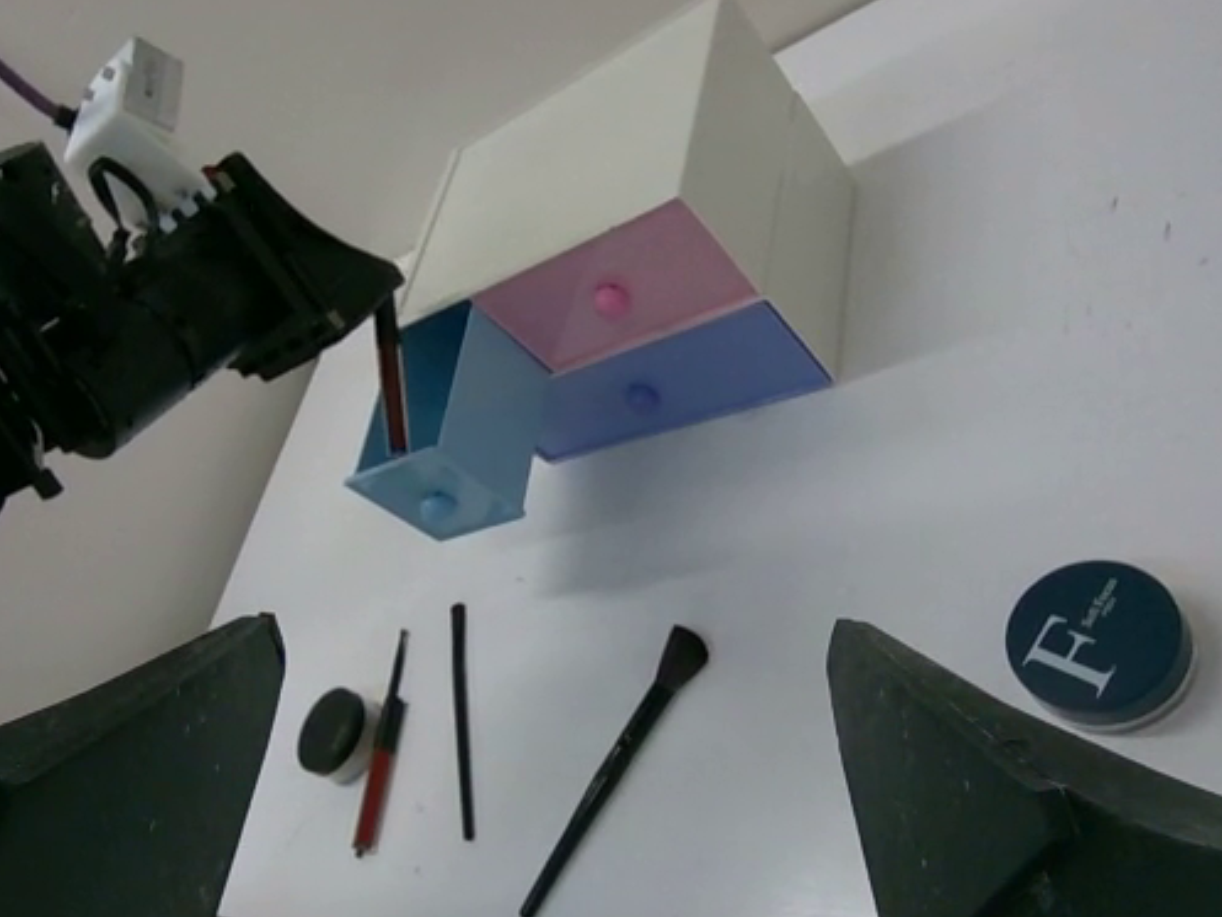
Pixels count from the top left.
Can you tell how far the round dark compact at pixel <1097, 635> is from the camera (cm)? About 36.6 cm
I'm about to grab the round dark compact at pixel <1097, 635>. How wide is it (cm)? About 6.6 cm
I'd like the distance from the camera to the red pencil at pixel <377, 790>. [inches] About 25.2 in
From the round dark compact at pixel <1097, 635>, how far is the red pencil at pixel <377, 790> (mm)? About 452 mm
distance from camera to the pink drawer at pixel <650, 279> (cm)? About 50.9 cm
